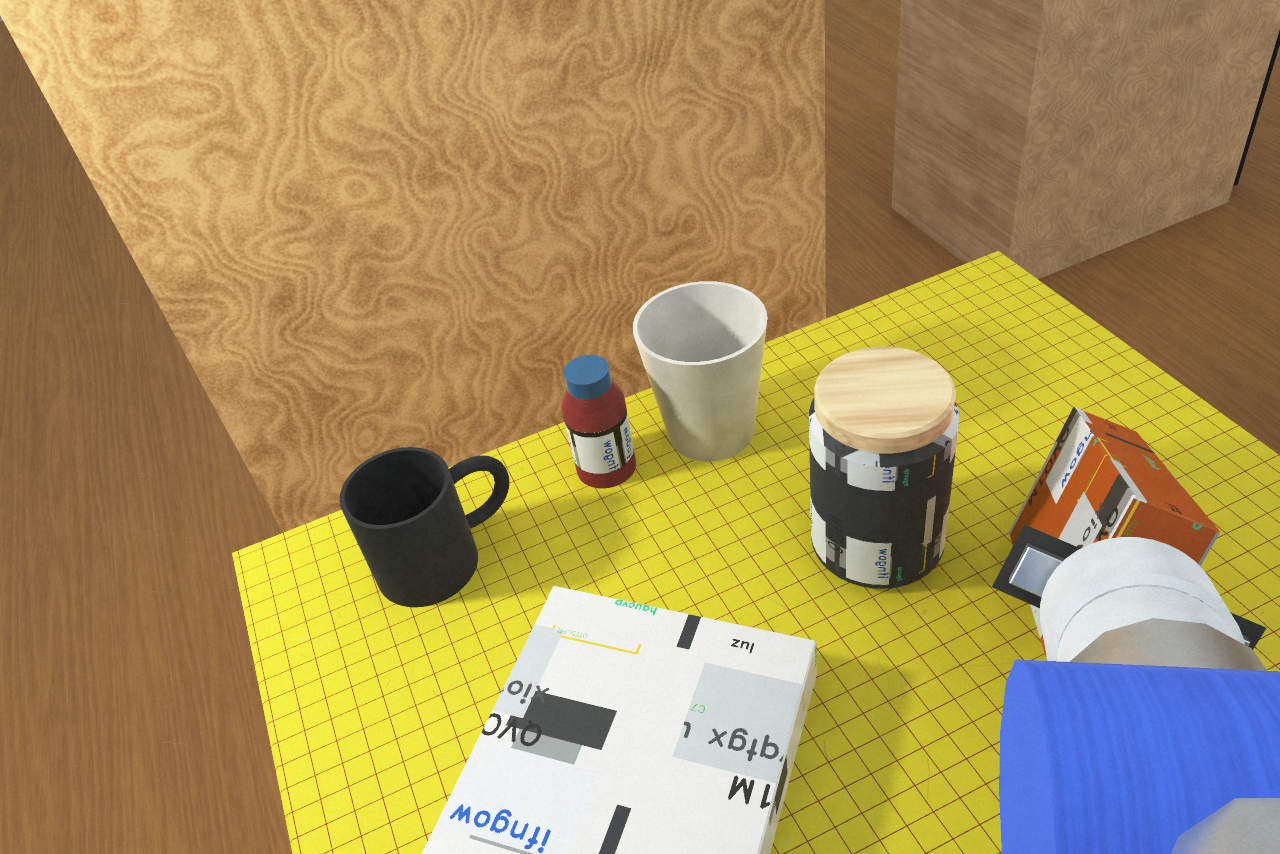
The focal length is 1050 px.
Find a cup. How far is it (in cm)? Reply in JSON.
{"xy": [704, 390], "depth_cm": 67.7}
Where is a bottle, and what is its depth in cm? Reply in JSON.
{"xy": [597, 423], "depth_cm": 68.7}
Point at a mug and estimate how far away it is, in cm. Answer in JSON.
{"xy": [427, 540], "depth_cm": 63.7}
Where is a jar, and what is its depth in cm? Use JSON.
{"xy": [881, 465], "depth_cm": 56.0}
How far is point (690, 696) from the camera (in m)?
0.563
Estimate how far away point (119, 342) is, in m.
2.061
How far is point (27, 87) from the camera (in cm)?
309.3
